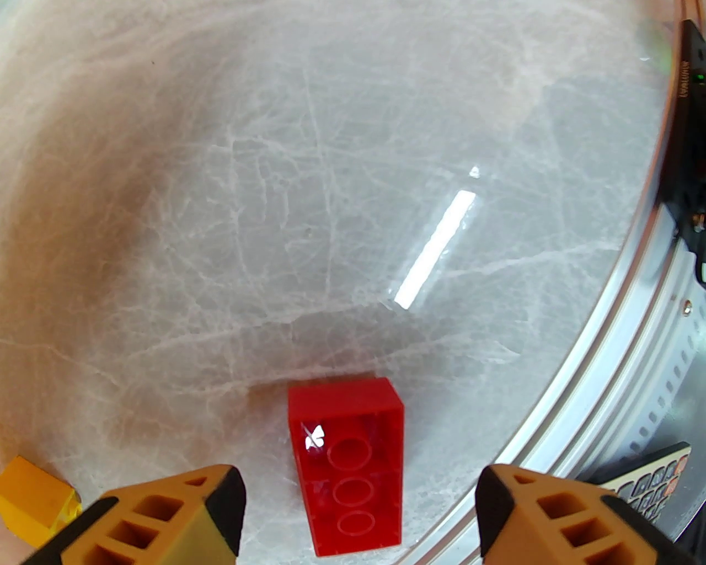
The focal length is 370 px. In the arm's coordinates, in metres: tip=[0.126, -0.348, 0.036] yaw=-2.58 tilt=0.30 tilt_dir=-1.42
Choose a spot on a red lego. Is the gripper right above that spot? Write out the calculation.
Red lego: pixel (346, 428)
Going straight down, the gripper lands at: (328, 453)
Offset right in the image: about 0.005 m
Offset up in the image: about 0.008 m
Image right, in the arm's axes = (cos(yaw), sin(yaw)) = (cos(-2.58), sin(-2.58)) = (-0.846, -0.533)
Image up, in the arm's axes = (-sin(yaw), cos(yaw)) = (0.533, -0.846)
Move = offset right * image right + offset up * image up = 0.005 * (-0.846, -0.533) + 0.008 * (0.533, -0.846) = (0.000, -0.009) m
Goal = tip + move = (0.126, -0.348) + (0.000, -0.009) = (0.126, -0.357) m
Length of the move = sqrt(0.000^2 + (-0.009)^2) = 0.009 m
Lined up (within 0.02 m)? 0.009 < 0.02, so yes
